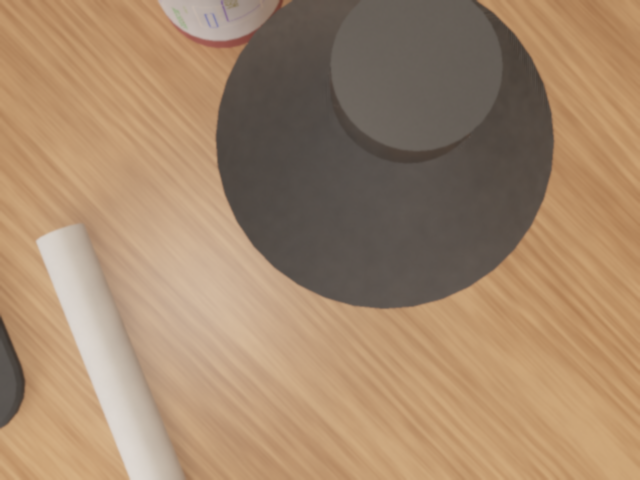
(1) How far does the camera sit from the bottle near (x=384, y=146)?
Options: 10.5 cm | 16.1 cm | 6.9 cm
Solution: 16.1 cm
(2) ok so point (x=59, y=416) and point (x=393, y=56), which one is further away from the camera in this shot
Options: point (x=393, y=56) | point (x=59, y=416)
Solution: point (x=59, y=416)
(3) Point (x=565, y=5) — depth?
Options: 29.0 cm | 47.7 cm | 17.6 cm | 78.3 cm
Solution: 47.7 cm
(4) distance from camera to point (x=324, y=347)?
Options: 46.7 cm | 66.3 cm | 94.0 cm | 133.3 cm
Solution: 46.7 cm
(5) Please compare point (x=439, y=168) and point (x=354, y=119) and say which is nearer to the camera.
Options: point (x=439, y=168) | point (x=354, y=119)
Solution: point (x=354, y=119)
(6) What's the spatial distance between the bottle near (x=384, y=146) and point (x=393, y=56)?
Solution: 1.6 cm
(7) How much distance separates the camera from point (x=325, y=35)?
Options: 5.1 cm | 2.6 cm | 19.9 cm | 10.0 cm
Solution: 19.9 cm
